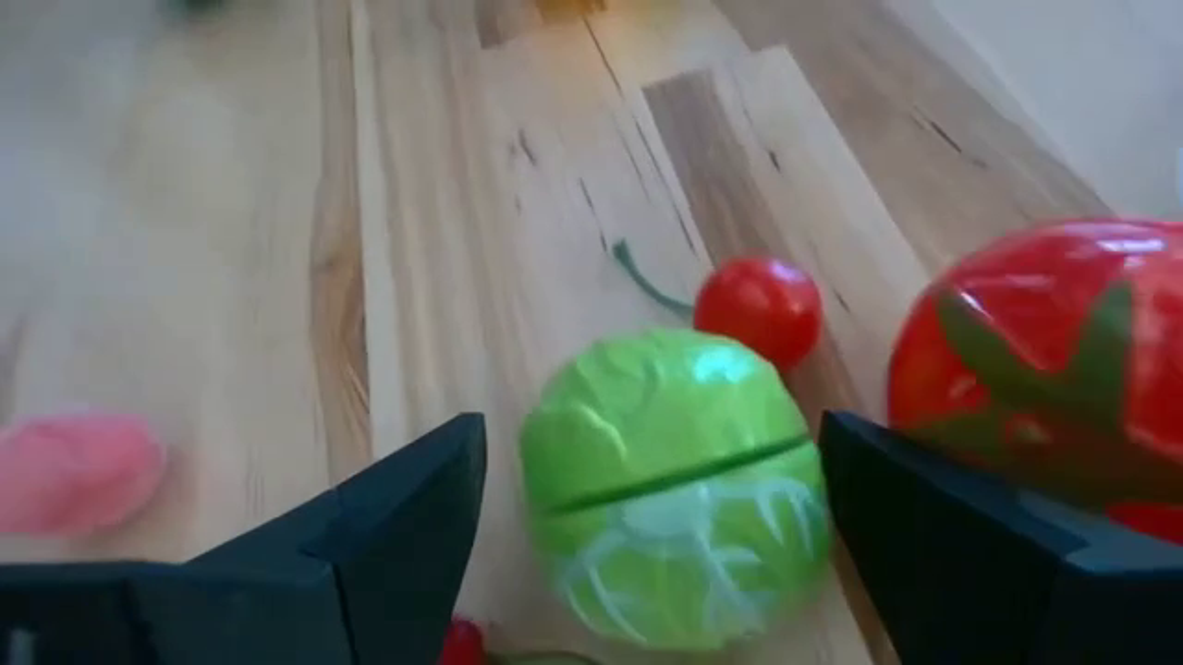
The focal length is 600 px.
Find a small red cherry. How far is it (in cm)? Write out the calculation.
Location: (760, 309)
Edge pixels: (708, 278), (819, 337)
Apparent size = √((819 - 708)² + (337 - 278)²) = 126 px
True size ≈ 2.4 cm
Depth = focal length · true size / apparent size = 600 · 2.4 / 126 = 11.4 cm
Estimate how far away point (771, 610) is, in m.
0.08
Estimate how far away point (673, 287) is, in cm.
14.3
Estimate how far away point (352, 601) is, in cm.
6.1
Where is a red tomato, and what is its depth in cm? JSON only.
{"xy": [1034, 361], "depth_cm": 7.8}
